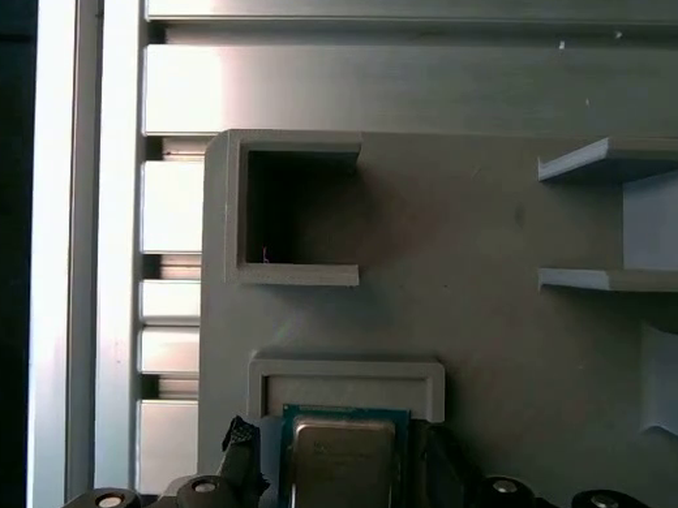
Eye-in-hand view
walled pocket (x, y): (346, 374)
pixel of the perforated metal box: perforated metal box not found
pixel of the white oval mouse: not in the image
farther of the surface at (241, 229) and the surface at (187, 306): the surface at (187, 306)
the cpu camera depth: 15 cm
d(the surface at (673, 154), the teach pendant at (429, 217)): not in this picture
